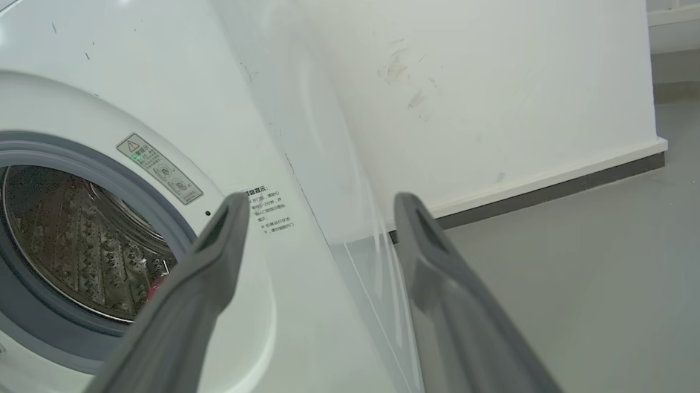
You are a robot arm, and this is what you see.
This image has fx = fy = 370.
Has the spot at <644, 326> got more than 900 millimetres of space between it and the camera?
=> no
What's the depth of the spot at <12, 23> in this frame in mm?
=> Somewhere near 250 millimetres.
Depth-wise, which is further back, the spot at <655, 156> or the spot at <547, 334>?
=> The spot at <655, 156>, by depth.
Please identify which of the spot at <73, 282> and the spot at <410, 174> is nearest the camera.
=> The spot at <73, 282> is the nearer one.
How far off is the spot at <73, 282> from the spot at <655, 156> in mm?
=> The distance is about 1301 millimetres.
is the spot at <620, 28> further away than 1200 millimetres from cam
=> no
